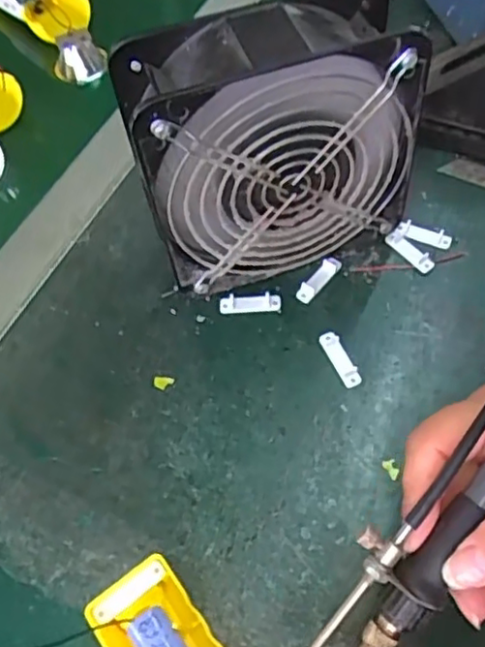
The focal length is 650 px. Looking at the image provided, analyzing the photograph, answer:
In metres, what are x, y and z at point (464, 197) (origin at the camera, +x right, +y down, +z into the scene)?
(0.152, -0.087, 0.437)

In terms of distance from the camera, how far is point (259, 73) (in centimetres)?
28.4

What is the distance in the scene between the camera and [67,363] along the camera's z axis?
39.0 centimetres

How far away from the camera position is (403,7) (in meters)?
0.567

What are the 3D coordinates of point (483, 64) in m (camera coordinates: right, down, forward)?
(0.156, -0.167, 0.411)

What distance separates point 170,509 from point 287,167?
18.9 cm

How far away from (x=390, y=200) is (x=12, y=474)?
0.267 metres

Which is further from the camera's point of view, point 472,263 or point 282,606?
point 472,263

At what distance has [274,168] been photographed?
33.4cm

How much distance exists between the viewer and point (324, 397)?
36.7cm

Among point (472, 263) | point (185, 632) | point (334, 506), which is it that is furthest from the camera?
point (472, 263)

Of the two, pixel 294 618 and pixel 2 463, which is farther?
pixel 2 463

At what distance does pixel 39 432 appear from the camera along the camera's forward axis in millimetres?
371

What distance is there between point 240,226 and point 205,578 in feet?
0.606

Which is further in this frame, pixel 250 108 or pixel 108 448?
pixel 108 448

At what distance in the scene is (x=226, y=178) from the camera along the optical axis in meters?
0.329

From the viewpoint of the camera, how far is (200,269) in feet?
1.269

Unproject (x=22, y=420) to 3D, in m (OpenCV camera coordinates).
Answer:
(-0.123, 0.055, 0.375)

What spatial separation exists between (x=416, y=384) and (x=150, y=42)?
0.752 ft

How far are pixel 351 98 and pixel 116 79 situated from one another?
117mm

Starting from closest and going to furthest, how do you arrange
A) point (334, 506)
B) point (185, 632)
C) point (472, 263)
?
point (185, 632), point (334, 506), point (472, 263)

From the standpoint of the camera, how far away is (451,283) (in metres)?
0.399

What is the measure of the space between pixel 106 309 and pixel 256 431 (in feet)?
0.409
